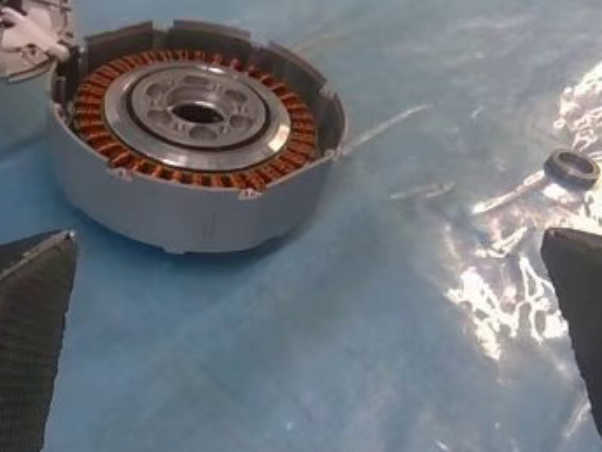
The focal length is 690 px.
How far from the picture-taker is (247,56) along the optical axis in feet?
0.79

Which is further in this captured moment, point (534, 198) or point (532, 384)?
point (534, 198)

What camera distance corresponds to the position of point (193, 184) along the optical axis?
19.0 centimetres

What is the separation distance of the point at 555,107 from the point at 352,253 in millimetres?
157

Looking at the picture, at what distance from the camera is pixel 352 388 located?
0.19 meters

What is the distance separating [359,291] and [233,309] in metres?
0.04

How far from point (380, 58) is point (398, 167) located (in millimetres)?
83

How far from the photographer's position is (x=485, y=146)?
0.29m

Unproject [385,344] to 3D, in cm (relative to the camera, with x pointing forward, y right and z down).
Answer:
(20.0, 2.3, 3.3)

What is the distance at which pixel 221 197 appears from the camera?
182 millimetres

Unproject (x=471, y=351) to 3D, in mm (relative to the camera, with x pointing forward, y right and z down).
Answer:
(206, 48, 36)

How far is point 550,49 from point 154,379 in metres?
0.29

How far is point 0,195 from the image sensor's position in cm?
20.6

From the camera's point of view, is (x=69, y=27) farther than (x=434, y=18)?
No

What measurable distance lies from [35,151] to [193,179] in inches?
2.70

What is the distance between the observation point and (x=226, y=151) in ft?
0.66

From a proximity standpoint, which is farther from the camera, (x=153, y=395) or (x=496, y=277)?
(x=496, y=277)

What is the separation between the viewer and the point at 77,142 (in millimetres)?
181

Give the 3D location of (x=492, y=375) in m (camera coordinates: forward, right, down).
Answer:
(0.200, 0.053, 0.041)

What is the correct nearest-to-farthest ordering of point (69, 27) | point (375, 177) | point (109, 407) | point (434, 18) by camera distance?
point (109, 407)
point (69, 27)
point (375, 177)
point (434, 18)

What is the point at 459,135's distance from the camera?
0.29 m

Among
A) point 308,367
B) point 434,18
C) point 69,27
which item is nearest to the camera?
point 308,367

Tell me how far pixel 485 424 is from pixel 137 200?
10.9 cm
